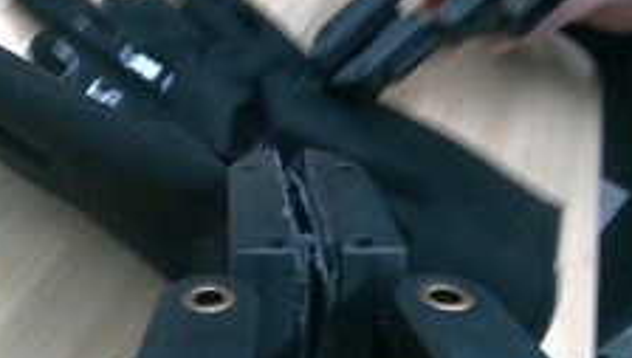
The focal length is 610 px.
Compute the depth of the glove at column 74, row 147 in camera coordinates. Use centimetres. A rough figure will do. About 14 centimetres.
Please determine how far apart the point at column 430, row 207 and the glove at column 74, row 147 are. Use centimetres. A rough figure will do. About 12 centimetres.
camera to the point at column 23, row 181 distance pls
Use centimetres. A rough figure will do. About 18 centimetres.
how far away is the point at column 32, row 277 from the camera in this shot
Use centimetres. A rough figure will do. About 16 centimetres.
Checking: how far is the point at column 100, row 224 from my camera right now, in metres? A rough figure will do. About 0.17 metres.
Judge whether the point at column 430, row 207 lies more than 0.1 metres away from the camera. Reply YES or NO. YES.
